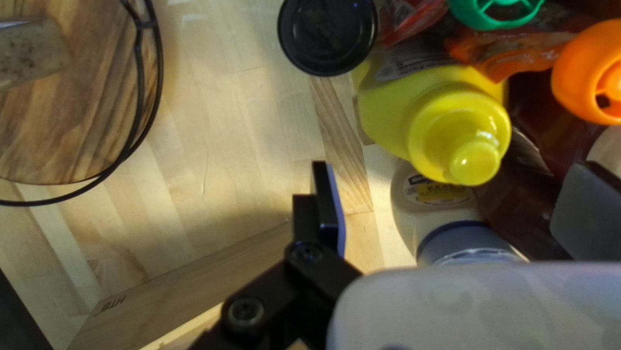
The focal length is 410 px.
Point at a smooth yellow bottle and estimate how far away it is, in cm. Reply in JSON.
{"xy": [432, 113], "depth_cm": 16.2}
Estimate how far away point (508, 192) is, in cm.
20.4
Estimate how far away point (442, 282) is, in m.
0.077
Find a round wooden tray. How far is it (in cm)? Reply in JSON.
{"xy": [40, 135], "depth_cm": 31.6}
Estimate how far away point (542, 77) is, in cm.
19.9
